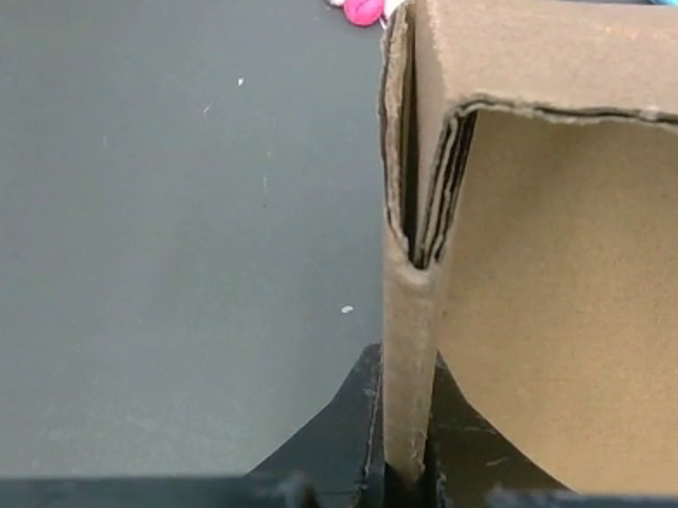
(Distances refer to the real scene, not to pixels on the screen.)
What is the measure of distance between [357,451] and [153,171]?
0.20m

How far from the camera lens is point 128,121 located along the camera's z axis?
27.6cm

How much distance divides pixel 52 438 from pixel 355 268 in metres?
0.12

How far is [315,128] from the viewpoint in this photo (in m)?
0.28

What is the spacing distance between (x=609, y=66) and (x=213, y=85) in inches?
8.77

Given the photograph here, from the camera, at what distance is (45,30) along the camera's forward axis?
0.29m

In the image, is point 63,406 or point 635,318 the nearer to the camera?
point 635,318

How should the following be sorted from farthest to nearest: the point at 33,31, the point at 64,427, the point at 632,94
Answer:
the point at 33,31 > the point at 64,427 > the point at 632,94

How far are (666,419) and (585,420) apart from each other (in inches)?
0.84

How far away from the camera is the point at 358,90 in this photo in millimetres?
280

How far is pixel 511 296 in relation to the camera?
148 mm

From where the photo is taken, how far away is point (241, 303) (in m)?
0.25

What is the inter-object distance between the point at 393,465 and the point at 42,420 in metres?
0.18

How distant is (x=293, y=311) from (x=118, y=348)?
0.204 feet

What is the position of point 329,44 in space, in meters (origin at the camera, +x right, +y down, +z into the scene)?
(-0.004, -0.089, 0.289)

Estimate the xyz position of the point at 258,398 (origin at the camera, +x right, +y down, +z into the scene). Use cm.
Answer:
(-2.8, 5.0, 23.6)

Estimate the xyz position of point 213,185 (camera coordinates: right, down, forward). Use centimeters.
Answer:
(-4.8, -2.6, 26.6)

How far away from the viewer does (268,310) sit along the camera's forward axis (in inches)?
9.76

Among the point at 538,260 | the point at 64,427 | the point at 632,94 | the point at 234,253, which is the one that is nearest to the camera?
the point at 632,94

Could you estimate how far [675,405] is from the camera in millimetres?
163

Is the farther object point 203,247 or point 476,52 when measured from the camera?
point 203,247

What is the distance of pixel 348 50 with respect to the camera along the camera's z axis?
288 millimetres

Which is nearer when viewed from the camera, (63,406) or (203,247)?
(63,406)
